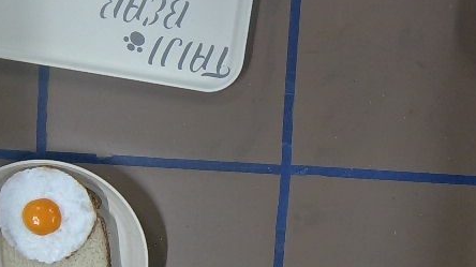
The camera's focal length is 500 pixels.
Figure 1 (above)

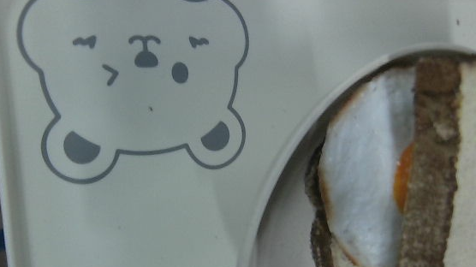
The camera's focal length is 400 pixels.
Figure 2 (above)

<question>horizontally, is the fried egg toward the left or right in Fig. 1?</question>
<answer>Left.</answer>
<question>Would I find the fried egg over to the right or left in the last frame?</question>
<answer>Right.</answer>
